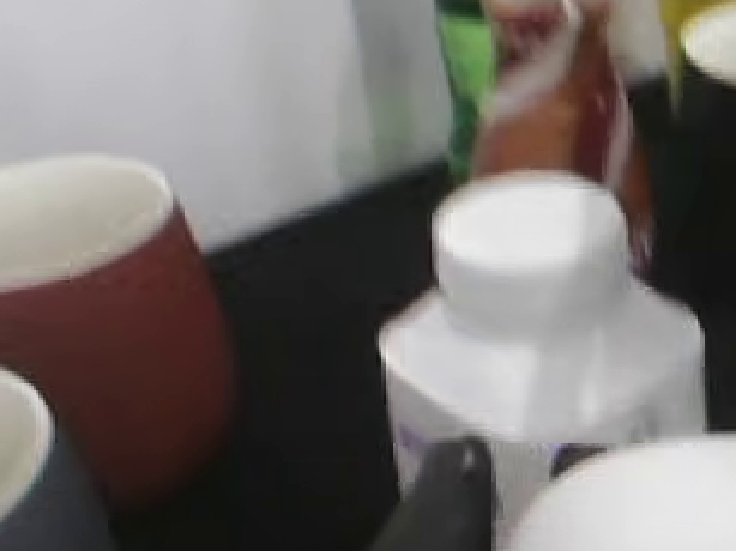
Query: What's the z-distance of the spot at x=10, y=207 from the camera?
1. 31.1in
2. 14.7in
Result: 2
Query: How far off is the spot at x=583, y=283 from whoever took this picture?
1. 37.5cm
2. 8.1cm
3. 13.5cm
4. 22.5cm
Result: 4
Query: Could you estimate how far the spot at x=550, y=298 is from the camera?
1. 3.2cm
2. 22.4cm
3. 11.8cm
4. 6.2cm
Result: 2
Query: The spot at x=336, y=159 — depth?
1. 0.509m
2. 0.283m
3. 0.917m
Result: 1
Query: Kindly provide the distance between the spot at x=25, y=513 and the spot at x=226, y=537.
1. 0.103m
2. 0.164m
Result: 1
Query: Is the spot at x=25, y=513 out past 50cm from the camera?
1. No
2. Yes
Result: 1
